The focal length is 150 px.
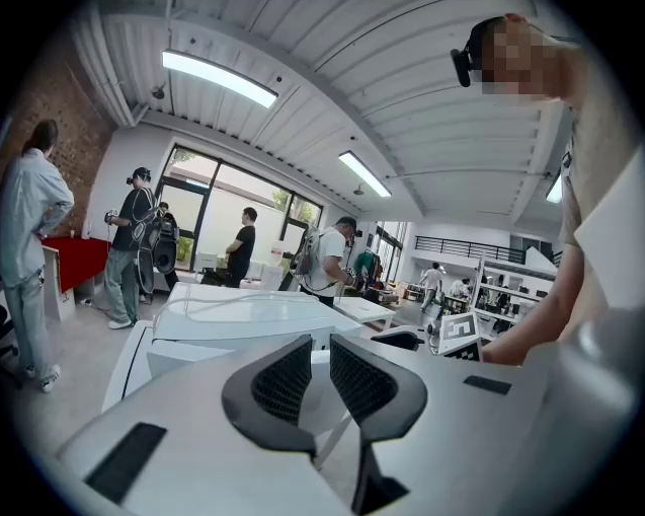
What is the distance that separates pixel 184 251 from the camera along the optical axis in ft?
7.403

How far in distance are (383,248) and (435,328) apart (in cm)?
444.8

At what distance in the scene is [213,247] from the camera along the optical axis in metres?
2.616

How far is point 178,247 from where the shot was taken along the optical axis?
7.141ft

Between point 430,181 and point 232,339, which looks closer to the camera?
point 232,339

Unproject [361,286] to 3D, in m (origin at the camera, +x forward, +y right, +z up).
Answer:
(4.500, 1.192, -0.856)

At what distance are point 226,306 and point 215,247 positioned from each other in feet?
9.853

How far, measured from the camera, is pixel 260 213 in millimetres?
3135

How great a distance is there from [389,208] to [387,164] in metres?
2.045

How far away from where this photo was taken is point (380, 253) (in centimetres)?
436.3

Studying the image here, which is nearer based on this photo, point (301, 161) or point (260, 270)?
point (301, 161)

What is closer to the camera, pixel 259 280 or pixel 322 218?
pixel 259 280

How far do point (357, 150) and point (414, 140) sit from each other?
844 mm

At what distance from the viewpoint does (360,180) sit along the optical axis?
2922mm

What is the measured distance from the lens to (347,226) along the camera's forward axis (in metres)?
1.433

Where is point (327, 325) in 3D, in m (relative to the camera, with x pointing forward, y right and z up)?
(0.362, 0.013, -0.169)

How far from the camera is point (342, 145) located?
201.5 centimetres

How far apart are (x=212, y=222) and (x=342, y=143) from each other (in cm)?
267.8

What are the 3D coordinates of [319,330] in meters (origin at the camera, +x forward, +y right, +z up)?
(0.340, -0.007, -0.172)

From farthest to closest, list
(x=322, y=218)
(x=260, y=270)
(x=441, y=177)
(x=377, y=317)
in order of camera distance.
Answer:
(x=322, y=218) > (x=260, y=270) > (x=441, y=177) > (x=377, y=317)

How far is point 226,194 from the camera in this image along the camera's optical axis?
259.8 cm

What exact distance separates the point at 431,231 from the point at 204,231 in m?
5.778

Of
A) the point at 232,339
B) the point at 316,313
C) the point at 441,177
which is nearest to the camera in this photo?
the point at 232,339
